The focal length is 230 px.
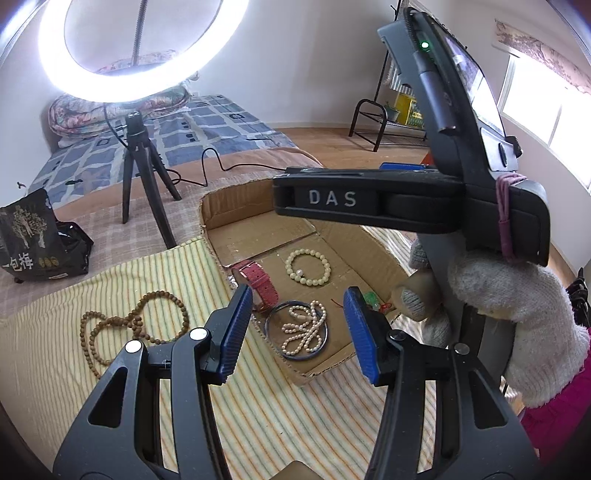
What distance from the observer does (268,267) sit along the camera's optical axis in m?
0.29

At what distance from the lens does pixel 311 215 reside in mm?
99

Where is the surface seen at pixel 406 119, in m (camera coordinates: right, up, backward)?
(1.012, 1.032, -1.721)

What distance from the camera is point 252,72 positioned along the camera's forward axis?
1.30 metres

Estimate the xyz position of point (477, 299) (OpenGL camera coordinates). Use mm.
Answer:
(71, -26, -65)

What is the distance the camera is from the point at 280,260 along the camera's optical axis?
30.7 centimetres

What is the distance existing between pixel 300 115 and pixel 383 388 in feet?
6.39

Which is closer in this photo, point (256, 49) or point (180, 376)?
point (180, 376)

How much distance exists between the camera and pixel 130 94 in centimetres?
17.2

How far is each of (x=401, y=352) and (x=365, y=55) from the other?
2288 millimetres

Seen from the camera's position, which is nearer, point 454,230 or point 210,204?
point 454,230

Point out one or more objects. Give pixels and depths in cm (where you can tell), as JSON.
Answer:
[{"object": "black bag", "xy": [40, 240]}, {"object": "striped cloth", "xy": [280, 417], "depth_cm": 16.5}, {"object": "ring light", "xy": [110, 79]}, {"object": "cardboard box", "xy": [258, 218], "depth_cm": 36.0}]

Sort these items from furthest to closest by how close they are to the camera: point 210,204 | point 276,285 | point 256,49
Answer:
point 256,49
point 210,204
point 276,285

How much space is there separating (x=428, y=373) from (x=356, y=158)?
1.57m

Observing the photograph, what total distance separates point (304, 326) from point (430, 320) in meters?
0.15

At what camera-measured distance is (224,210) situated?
327mm

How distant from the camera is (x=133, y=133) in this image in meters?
0.22

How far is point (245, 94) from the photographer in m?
1.40
